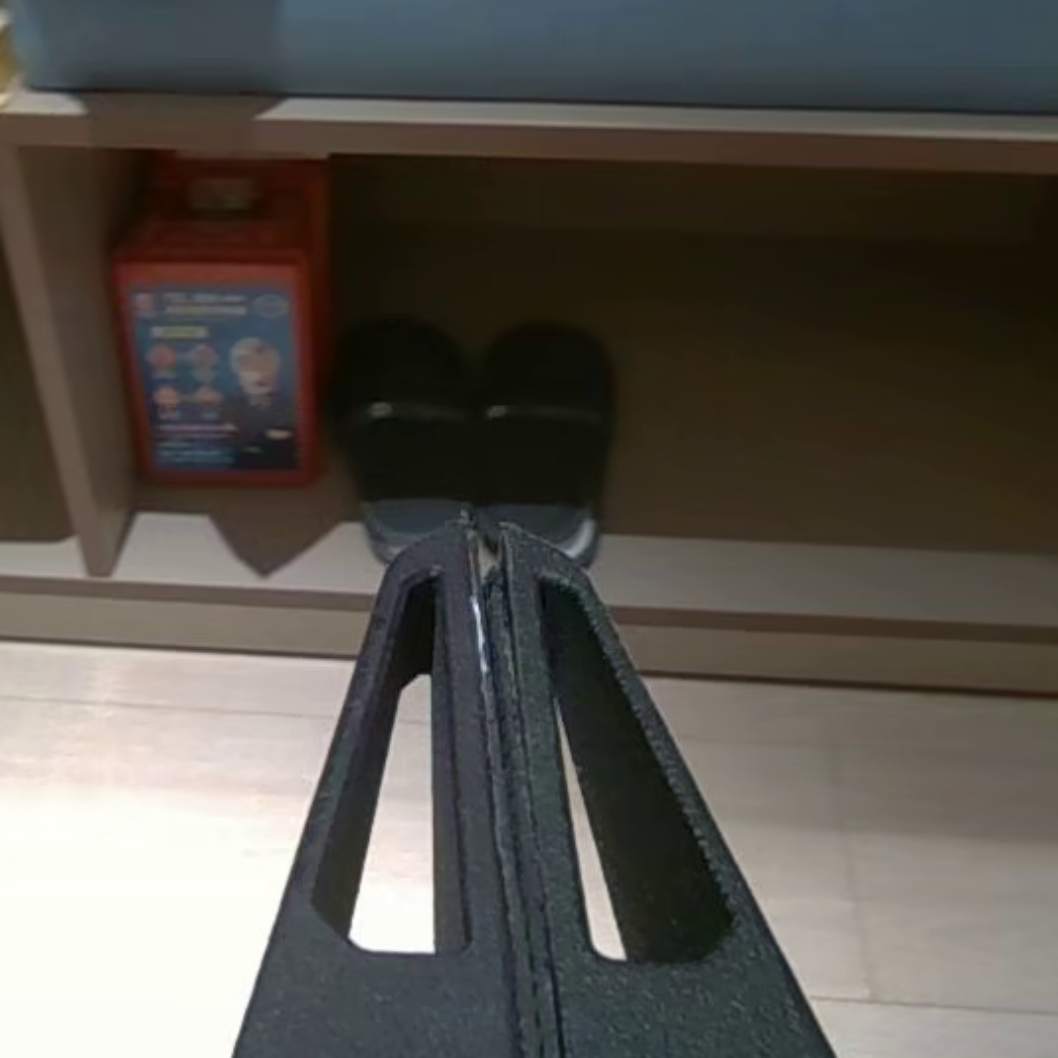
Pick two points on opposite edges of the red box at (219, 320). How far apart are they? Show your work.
True size ≈ 14.6 cm
Endpoints: (119, 320), (327, 320)
Size in the image = 327 − 119 = 208 px
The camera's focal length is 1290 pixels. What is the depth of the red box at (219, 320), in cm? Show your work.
Depth = focal length × true size / size in the image = 1290 × 14.6 / 208 = 90.5 cm
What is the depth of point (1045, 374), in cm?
108.6
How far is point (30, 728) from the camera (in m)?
0.95
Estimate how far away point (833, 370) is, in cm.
109.2
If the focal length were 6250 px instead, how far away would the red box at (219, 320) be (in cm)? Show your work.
Depth = focal length × true size / size in the image = 6250 × 14.6 / 208 = 438.7 cm
